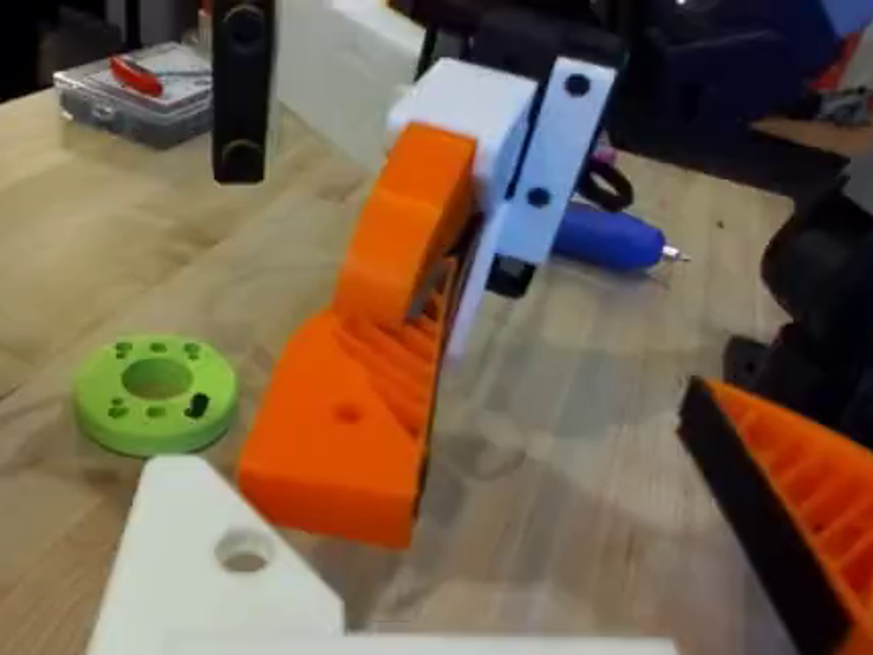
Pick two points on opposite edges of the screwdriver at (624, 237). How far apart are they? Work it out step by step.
Physical span ≈ 4.5 cm
Edges: (615, 271), (630, 218)
Apparent span = sqrt((630 - 615)^2 + (271 - 218)^2) = 55 px
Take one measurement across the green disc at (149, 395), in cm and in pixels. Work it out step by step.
Physical span ≈ 8.3 cm
Edges: (74, 395), (235, 395)
Apparent span = 235 - 74 = 161 px
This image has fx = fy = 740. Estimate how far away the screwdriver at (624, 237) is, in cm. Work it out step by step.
Distance from the camera = focal length * physical span / apparent span = 740 * 4.5 / 55 = 60.5 cm
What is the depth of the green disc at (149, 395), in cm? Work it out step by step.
Distance from the camera = focal length * physical span / apparent span = 740 * 8.3 / 161 = 38.1 cm
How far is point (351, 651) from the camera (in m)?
0.107
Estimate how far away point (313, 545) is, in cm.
35.4
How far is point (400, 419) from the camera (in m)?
0.150
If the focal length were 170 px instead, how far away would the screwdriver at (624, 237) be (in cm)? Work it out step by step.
Distance from the camera = focal length * physical span / apparent span = 170 * 4.5 / 55 = 13.9 cm
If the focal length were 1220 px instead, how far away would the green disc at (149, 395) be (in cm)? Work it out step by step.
Distance from the camera = focal length * physical span / apparent span = 1220 * 8.3 / 161 = 62.9 cm
